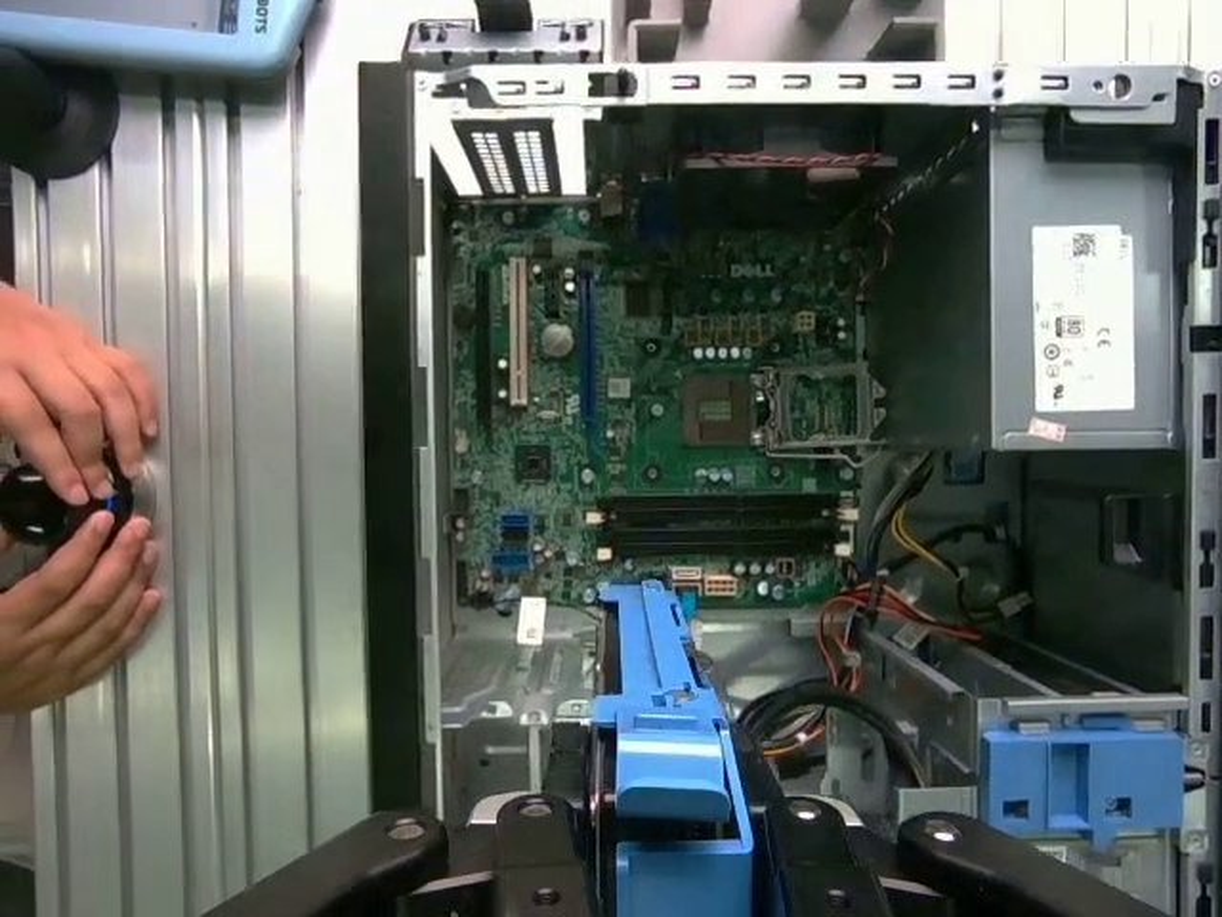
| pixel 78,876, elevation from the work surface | 0 mm |
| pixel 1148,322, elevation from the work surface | 151 mm |
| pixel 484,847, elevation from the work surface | 365 mm |
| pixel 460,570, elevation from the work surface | 18 mm |
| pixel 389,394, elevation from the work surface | 171 mm |
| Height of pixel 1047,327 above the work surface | 151 mm |
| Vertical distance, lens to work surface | 468 mm |
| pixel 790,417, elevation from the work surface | 18 mm |
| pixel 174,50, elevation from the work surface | 34 mm |
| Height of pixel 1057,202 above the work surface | 151 mm |
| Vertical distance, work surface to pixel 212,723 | 0 mm |
